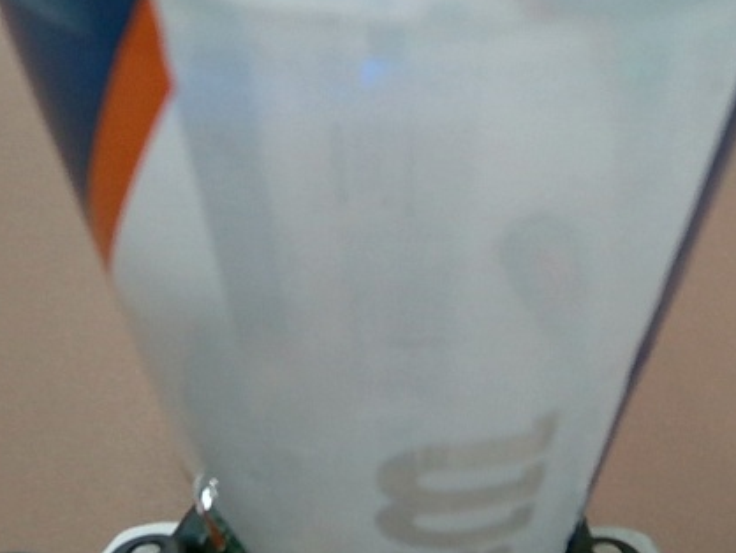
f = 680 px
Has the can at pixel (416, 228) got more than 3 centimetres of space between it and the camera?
yep
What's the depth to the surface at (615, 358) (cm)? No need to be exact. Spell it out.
nine centimetres
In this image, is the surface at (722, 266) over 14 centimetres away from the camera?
yep
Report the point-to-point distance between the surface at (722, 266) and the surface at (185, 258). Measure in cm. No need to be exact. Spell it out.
twenty-eight centimetres
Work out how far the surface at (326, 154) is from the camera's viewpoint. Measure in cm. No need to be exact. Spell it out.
six centimetres
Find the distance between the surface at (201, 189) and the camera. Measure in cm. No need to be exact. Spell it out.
seven centimetres
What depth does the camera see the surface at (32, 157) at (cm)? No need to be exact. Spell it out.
thirty-four centimetres
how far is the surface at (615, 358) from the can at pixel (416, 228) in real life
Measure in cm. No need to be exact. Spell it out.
four centimetres
